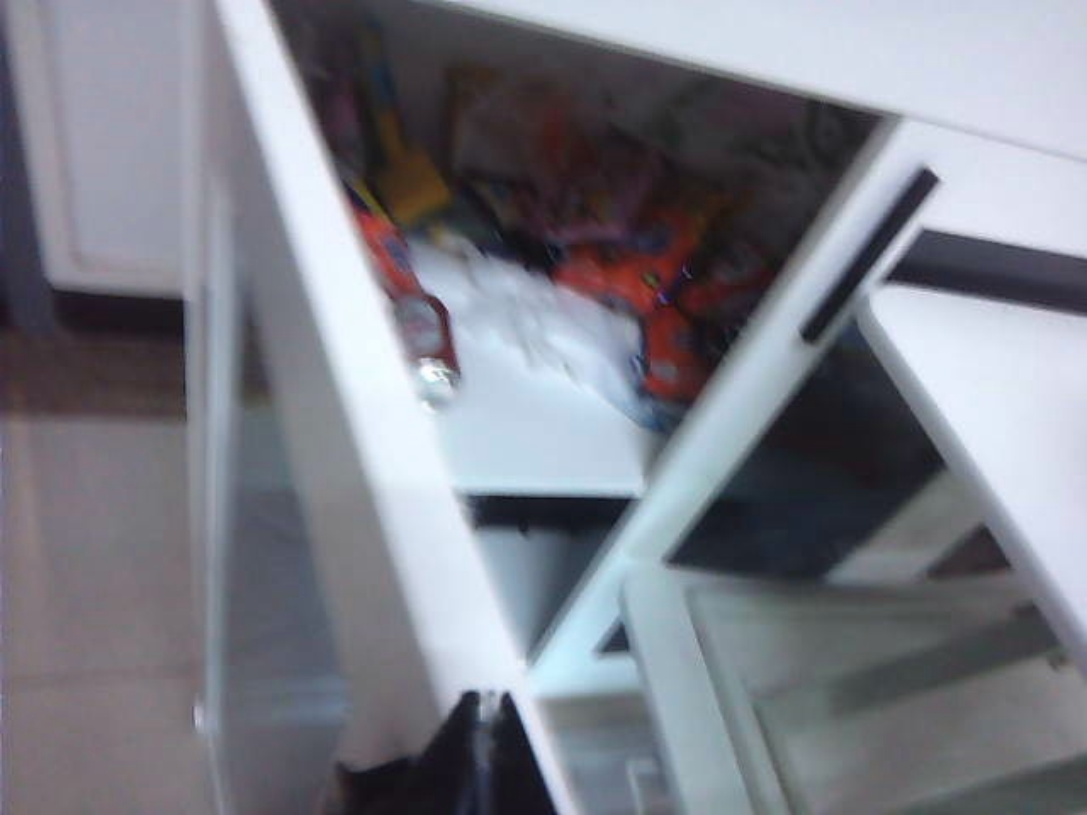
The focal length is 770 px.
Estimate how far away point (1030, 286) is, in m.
0.613
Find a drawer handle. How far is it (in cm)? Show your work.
Location: (926, 179)
Opposite edges: (805, 338), (931, 172)
Span in pixels = √((931 − 805)² + (338 − 172)²) = 208 px
True span ≈ 14.5 cm
Depth = focal length × true span / span in pixels = 770 × 14.5 / 208 = 53.7 cm
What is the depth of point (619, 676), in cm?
108.3
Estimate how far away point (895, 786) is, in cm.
70.4
